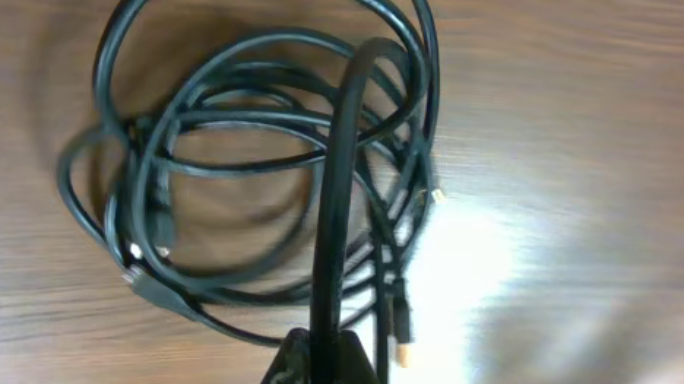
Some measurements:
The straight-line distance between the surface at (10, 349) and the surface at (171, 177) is 5.0 inches.
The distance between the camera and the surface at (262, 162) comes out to 9.2 inches.
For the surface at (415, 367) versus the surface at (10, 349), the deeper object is the surface at (415, 367).
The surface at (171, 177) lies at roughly 9.0 inches from the camera.
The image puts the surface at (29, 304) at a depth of 9.3 inches.
